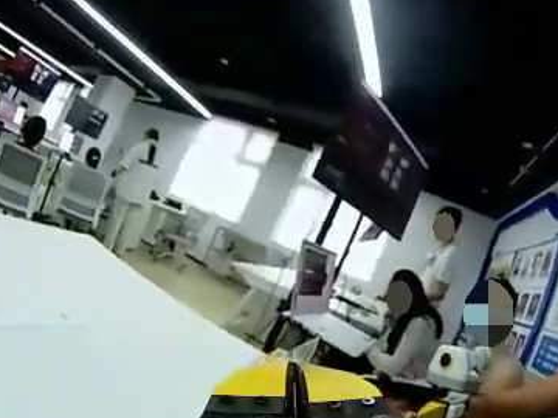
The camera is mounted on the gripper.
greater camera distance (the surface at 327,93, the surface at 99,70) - The surface at 99,70
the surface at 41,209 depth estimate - 3.07 m
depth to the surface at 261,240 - 5.09 m
